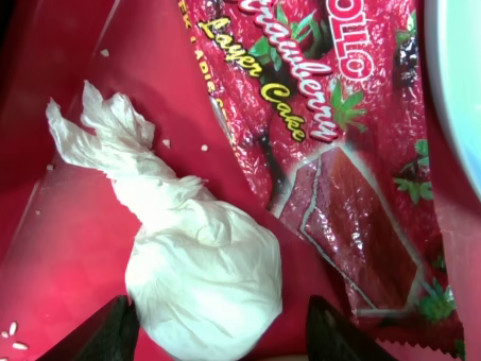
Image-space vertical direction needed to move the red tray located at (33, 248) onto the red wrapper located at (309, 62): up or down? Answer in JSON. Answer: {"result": "up"}
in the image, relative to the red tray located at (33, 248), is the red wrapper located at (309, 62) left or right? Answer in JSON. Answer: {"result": "right"}
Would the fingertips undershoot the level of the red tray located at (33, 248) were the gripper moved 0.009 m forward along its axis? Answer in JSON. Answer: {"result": true}
